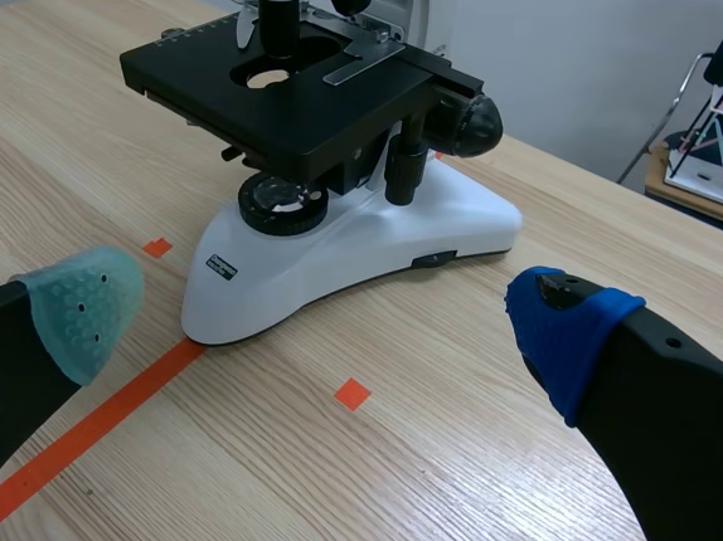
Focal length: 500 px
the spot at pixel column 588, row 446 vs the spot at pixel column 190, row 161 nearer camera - the spot at pixel column 588, row 446
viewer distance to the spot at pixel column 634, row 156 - 1.468 m
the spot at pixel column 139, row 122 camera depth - 0.548 m
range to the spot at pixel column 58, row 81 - 0.590 m
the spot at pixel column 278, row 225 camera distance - 0.345 m
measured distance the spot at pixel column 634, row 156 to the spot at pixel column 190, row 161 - 1.399 m
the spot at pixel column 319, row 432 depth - 0.332 m
